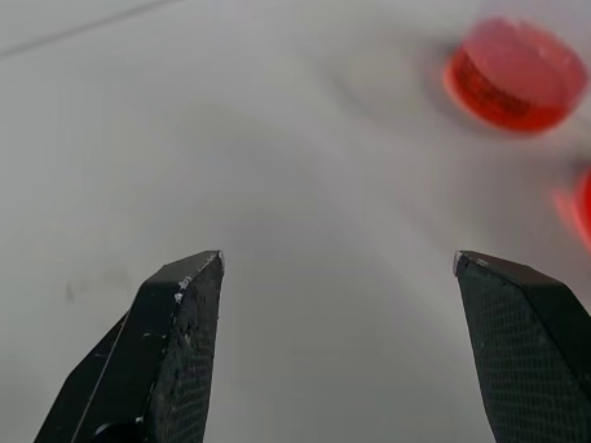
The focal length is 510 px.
Question: i need the depth for the small cup @ <519, 74>
Answer: 23.2 cm

Question: Identify whichever of the surface at <542, 89> and the surface at <542, 337> lies farther from the camera.
Answer: The surface at <542, 89>

Question: Which one is deeper in the image, the surface at <461, 79> or the surface at <537, 335>?
Answer: The surface at <461, 79>

Question: What depth would a depth sensor at the camera report for the surface at <514, 366>?
Answer: 7.7 cm

Question: Report the depth value at the surface at <476, 329>.
Answer: 9.4 cm

Question: If I'm looking through this camera, how far away is the surface at <523, 317>?
Answer: 7.4 cm

Question: how far apart the small cup @ <519, 74> and the surface at <461, 79>
Answer: 2.7 cm

Question: Give the 3D distance separating the surface at <542, 89> and the surface at <537, 335>.
Answer: 19.6 cm

